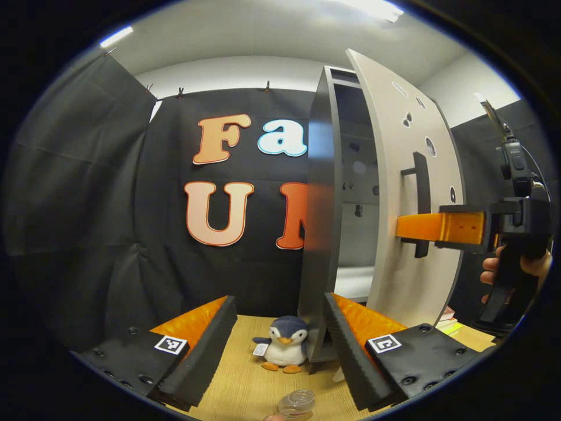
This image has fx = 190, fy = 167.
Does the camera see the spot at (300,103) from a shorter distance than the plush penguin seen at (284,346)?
No.
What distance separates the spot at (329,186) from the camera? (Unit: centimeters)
35.2 centimeters.
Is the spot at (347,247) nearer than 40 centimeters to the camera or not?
No.
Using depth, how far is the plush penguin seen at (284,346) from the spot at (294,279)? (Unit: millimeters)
356 millimeters.
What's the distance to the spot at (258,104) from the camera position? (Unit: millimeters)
816 millimeters.
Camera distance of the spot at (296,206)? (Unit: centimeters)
71.5 centimeters.
